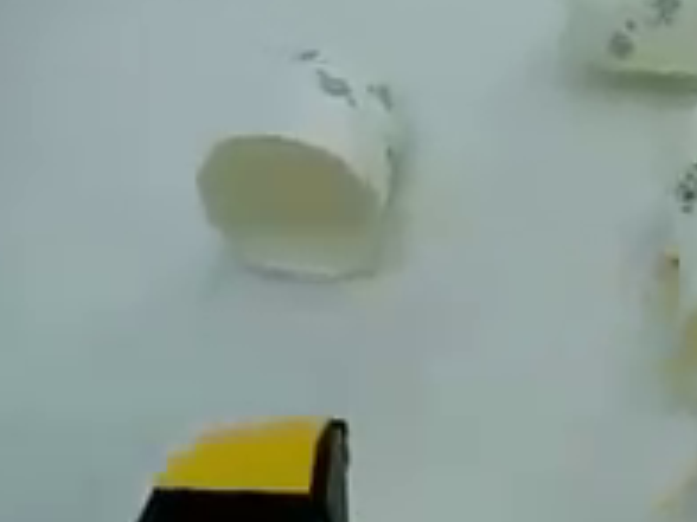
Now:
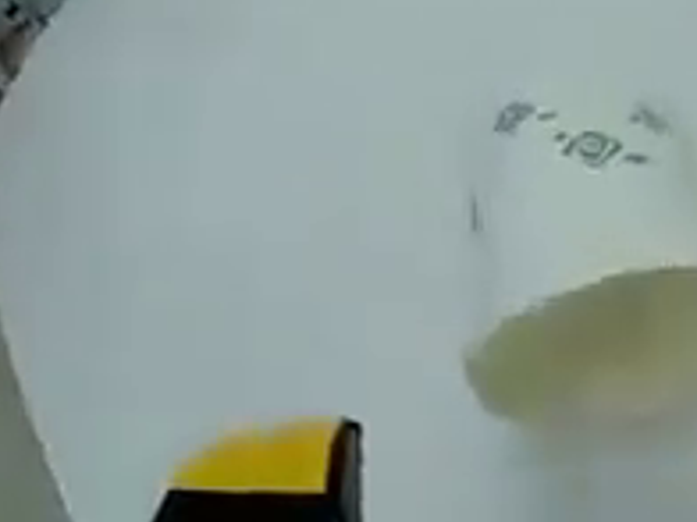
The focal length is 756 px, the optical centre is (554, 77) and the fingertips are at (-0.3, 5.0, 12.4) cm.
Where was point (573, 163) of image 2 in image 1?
[312, 85]
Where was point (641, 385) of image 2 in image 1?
[293, 244]
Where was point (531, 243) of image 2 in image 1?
[265, 110]
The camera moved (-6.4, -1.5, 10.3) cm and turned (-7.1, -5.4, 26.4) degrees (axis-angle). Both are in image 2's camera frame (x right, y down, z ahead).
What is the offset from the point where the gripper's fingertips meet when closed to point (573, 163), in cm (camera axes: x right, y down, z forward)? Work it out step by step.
Same point in image 1: (312, 85)
Lens distortion: small
Without the rotation = (312, 85) rotated by (7.1, 5.4, -26.4) degrees = (393, 84)
Parallax in x = 393 − 573 = -180 px
Pixels from centre = 393 − 554 = -161 px
Depth = (focal length × move right − pixels from centre × move ahead) / parallax = (756 × (-6.4) − (-161) × 10.3) / (-180) = (-4838.4 − (-1658.3)) / (-180) = -3180.1 / (-180) = 17.7 cm
Right of the camera = (x − centre x) × depth / focal length = (573 − 554) × 17.7 / 756 = 0.4 cm
Down from the camera = (y − centre y) × depth / focal length = (163 − 77) × 17.7 / 756 = 2.0 cm
Offset = (right, down, depth) − fingertips = (0.4, 2.0, 17.7) − (-0.3, 5.0, 12.4) = (0.7, -3.0, 5.3) cm
Between the fingers? no
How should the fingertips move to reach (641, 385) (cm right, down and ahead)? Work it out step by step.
Same point in image 1: (293, 244)
Lens distortion: too large to triangulate
Estimated depth ≈ 18.5 cm
Right of the camera ≈ 2.3 cm
Down from the camera ≈ 8.1 cm
Offset = (right, down, depth) − fingertips = (2.3, 8.1, 18.5) − (-0.3, 5.0, 12.4) = (2.6, 3.1, 6.1) cm
Between the fingers? no
